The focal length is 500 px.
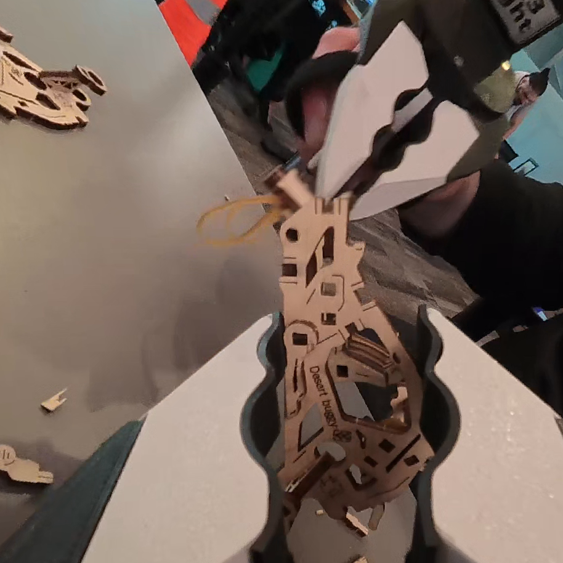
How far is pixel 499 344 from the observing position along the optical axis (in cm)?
38.7

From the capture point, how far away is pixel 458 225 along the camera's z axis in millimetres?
411

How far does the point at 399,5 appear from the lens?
24.5 centimetres

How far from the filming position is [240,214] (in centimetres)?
34.2

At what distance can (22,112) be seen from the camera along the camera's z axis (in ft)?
0.791

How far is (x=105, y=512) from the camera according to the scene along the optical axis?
0.074m

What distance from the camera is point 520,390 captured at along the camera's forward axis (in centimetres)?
9.1

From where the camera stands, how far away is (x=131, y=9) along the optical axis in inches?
16.85

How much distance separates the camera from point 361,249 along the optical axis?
0.123 meters
